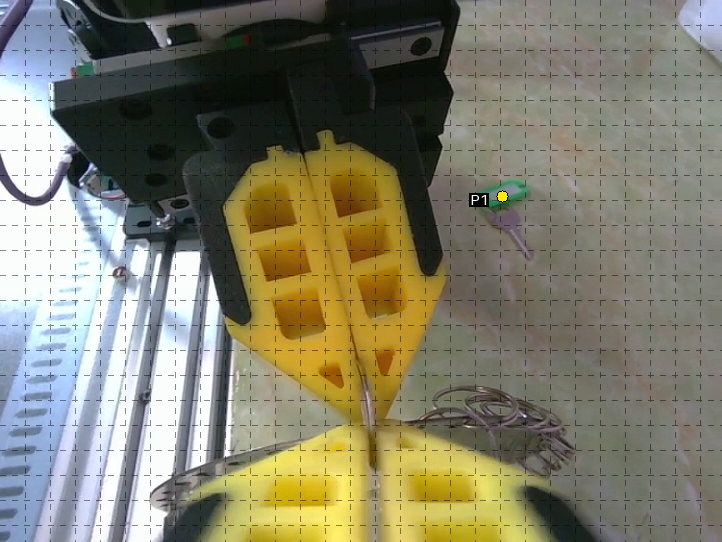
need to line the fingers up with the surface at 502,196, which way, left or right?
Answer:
Right.
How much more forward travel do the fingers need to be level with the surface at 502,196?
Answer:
Roughly 27.3 cm ahead of the tips.
